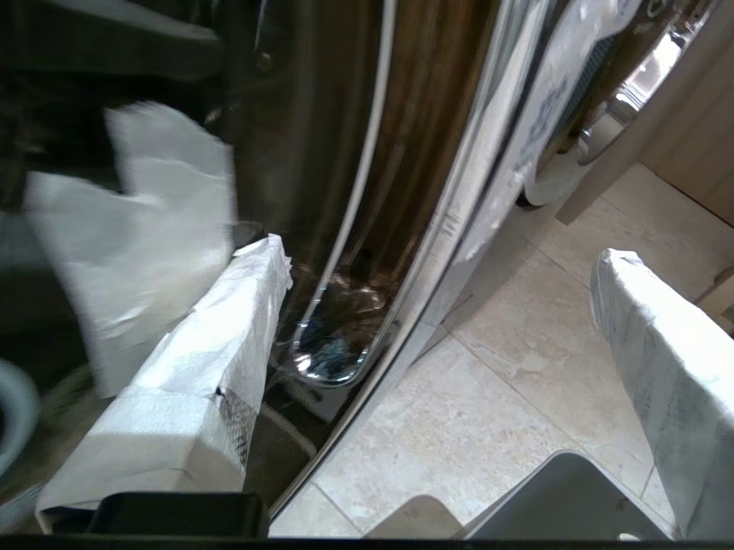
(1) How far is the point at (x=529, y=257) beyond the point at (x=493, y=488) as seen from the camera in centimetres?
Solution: 35.6 centimeters
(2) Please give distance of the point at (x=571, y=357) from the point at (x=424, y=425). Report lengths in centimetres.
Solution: 33.5 centimeters
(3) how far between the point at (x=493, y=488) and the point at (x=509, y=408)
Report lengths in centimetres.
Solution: 13.8 centimeters
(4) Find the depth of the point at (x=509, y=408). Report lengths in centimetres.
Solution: 78.0 centimeters
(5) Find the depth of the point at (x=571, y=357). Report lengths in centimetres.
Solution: 88.3 centimeters
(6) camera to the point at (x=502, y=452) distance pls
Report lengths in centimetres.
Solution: 72.6 centimeters
